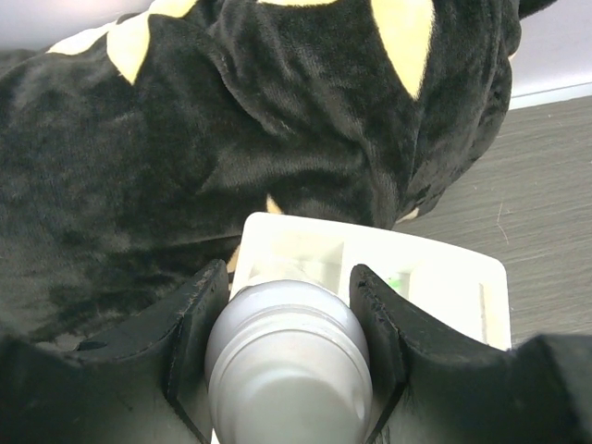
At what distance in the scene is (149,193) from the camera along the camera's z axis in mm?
274

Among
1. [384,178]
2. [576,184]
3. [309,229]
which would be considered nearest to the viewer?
[309,229]

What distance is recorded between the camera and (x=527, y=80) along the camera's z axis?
0.556m

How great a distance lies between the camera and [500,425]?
0.154ft

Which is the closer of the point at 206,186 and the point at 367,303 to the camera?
the point at 367,303

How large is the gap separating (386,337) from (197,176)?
22.0cm

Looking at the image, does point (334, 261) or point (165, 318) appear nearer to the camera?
point (165, 318)

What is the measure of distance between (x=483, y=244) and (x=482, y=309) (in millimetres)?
255

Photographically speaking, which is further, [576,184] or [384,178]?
[576,184]

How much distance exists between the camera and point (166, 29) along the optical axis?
28.7 cm

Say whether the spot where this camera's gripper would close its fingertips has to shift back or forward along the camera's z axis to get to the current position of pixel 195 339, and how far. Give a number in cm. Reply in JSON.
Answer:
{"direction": "back", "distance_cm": 5.3}

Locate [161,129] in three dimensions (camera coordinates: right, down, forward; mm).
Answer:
(-92, -63, 274)

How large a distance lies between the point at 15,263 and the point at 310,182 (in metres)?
0.214

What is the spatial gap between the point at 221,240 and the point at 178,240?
0.104 feet

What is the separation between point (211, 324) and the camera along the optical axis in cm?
11.4

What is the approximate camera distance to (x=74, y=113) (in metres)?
0.271

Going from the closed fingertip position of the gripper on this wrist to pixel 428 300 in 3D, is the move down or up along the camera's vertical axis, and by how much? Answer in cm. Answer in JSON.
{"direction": "down", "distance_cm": 3.4}

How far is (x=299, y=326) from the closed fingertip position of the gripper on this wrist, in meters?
0.063

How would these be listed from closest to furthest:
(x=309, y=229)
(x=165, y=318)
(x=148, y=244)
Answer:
(x=165, y=318), (x=309, y=229), (x=148, y=244)

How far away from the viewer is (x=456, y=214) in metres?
0.514

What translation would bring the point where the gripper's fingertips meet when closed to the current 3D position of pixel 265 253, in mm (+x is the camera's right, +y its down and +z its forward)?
(-15, 1, 97)

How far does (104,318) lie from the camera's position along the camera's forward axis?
32.0cm

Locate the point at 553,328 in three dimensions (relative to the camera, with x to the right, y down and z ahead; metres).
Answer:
(0.297, 0.123, 0.458)

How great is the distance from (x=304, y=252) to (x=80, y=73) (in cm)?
20.6

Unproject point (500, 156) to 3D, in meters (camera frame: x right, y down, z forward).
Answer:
(0.276, -0.088, 0.539)

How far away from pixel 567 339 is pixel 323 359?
5.1 cm

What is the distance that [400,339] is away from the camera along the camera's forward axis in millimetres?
78
